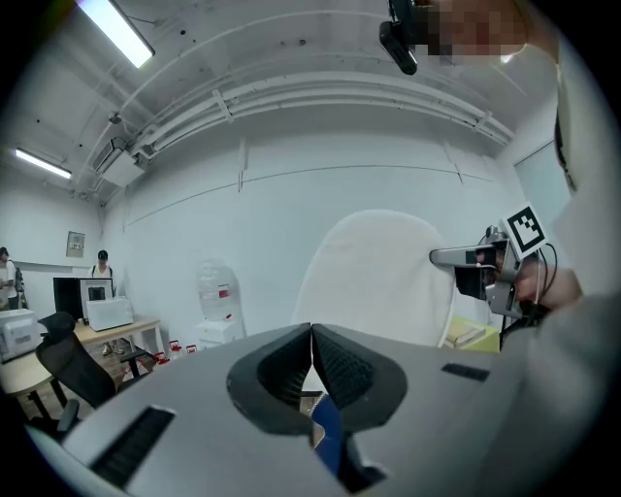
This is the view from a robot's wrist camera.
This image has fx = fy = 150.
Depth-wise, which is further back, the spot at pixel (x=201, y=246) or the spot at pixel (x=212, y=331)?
The spot at pixel (x=201, y=246).
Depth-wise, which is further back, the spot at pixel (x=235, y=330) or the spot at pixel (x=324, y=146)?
The spot at pixel (x=324, y=146).
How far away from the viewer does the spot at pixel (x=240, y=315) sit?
4.1 feet.
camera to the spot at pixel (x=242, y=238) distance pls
4.4 feet.
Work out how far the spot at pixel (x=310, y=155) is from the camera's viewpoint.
4.6 feet.
